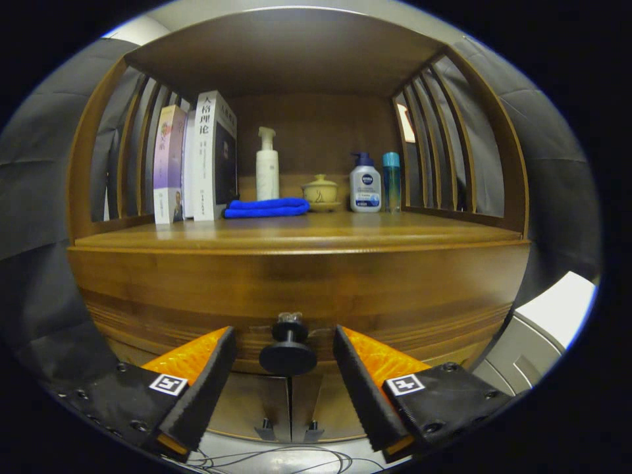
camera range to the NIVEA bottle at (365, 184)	406 mm
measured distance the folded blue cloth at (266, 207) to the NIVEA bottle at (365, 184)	203 mm
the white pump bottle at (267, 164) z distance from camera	366 mm
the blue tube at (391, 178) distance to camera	413 mm
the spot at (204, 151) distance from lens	275 mm
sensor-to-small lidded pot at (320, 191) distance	395 mm
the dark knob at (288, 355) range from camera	113 mm
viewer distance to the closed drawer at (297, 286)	153 mm
